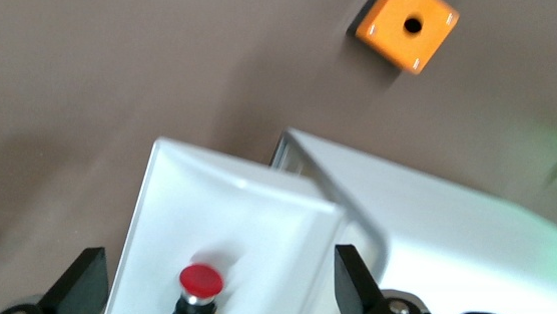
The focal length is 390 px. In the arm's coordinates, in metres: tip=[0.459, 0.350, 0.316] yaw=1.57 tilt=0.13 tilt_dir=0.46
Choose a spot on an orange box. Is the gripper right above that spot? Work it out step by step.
Orange box: at (409, 20)
Going straight down, the gripper lands at: (219, 101)
Error right in the picture ~ 0.205 m
Error up in the picture ~ 0.094 m
Picture right, in the arm's axes = (cos(yaw), sin(yaw)) = (cos(1.57), sin(1.57)) = (0.001, 1.000)
Picture up, in the arm's axes = (-sin(yaw), cos(yaw)) = (-1.000, 0.001)
Move = error right * picture right + error up * picture up = 0.205 * (0.001, 1.000) + 0.094 * (-1.000, 0.001) = (-0.094, 0.205) m
New position = tip + move = (0.459, 0.350) + (-0.094, 0.205) = (0.365, 0.555) m
Length of the move = sqrt((-0.094)**2 + 0.205**2) = 0.226 m
Lined up (within 0.02 m)? 0.226 >= 0.02, so no
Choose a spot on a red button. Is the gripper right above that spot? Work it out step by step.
Red button: at (201, 281)
Going straight down, the gripper lands at: (219, 101)
Error right in the picture ~ -0.017 m
Error up in the picture ~ -0.117 m
Picture right, in the arm's axes = (cos(yaw), sin(yaw)) = (cos(1.57), sin(1.57)) = (0.001, 1.000)
Picture up, in the arm's axes = (-sin(yaw), cos(yaw)) = (-1.000, 0.001)
Move = error right * picture right + error up * picture up = -0.017 * (0.001, 1.000) + (-0.117) * (-1.000, 0.001) = (0.117, -0.017) m
New position = tip + move = (0.459, 0.350) + (0.117, -0.017) = (0.576, 0.333) m
Length of the move = sqrt(0.117**2 + (-0.017)**2) = 0.118 m
Lined up (within 0.02 m)? 0.118 >= 0.02, so no
